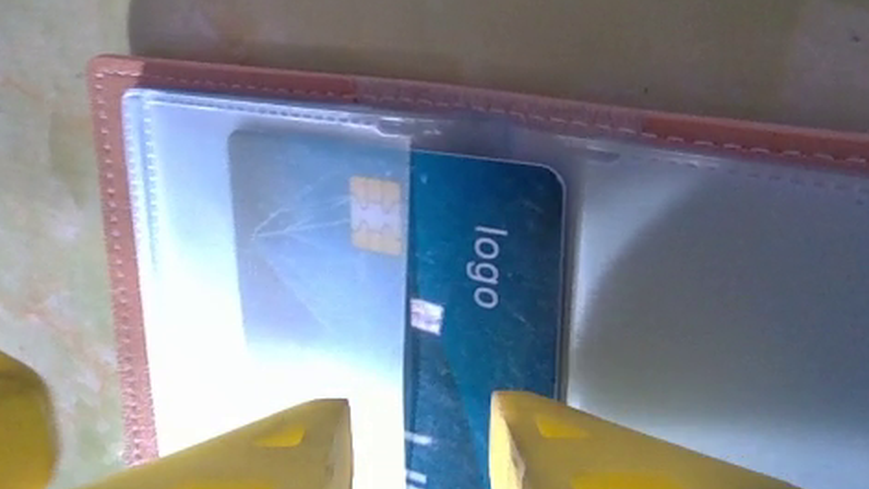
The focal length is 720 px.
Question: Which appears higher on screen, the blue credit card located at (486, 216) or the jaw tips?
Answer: the blue credit card located at (486, 216)

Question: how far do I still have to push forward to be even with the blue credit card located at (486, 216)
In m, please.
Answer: 0.013

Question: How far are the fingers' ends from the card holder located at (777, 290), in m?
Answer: 0.047

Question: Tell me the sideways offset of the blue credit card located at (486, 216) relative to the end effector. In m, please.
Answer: 0.009 right

